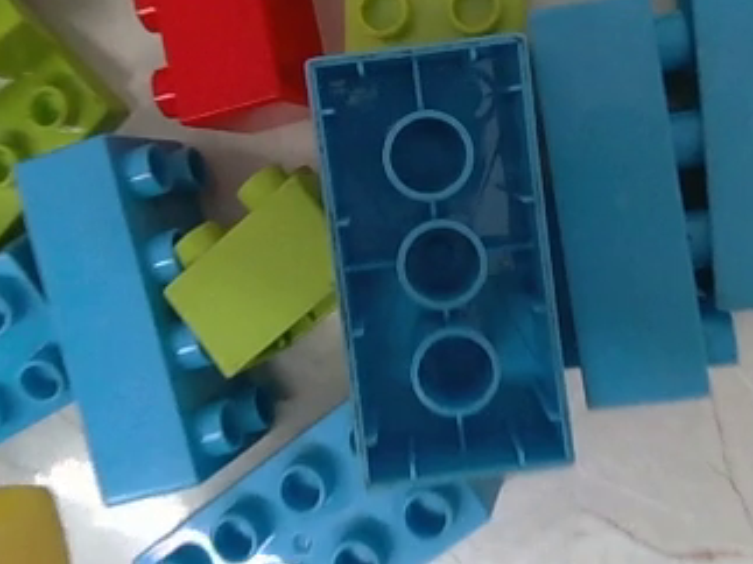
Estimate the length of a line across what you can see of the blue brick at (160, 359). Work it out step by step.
Real size ≈ 6.2 cm
Opposite edges: (98, 137), (196, 483)
Apparent size = √((196 − 98)² + (483 − 137)²) = 360 px
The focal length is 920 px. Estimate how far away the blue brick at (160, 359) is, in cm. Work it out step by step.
Distance = focal length × real size ÷ apparent size = 920 × 6.2 ÷ 360 = 15.8 cm
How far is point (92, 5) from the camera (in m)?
0.194
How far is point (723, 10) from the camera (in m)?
0.138
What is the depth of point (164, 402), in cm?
15.8
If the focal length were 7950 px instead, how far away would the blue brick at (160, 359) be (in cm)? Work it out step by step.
Distance = focal length × real size ÷ apparent size = 7950 × 6.2 ÷ 360 = 136.9 cm
